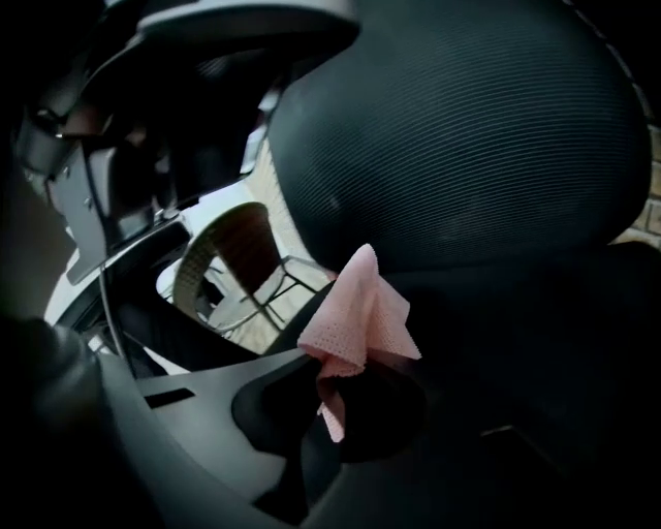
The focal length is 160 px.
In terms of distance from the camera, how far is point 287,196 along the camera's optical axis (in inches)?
7.78

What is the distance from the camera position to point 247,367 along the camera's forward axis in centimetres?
6.6

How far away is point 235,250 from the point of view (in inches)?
17.09

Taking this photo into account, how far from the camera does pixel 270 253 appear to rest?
1.920ft

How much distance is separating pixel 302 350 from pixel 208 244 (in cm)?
42.3

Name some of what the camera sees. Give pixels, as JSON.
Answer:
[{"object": "pink cloth", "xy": [359, 316]}, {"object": "backrest", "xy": [466, 135]}, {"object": "dark seat", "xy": [558, 351]}]

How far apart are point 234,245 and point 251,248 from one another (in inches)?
2.69

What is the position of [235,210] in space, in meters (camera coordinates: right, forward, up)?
(-0.293, 0.418, 0.161)

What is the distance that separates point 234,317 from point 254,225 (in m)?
0.36

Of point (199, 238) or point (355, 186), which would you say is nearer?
point (355, 186)

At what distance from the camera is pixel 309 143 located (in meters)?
0.15

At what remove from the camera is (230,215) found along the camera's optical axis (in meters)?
0.40

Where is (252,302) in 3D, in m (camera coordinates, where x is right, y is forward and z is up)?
(-0.266, 0.479, -0.130)

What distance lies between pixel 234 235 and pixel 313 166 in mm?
381

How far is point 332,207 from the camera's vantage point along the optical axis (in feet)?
0.60

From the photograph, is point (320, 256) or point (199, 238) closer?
point (320, 256)

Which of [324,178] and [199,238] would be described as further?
[199,238]

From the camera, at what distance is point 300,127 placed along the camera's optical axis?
148 millimetres
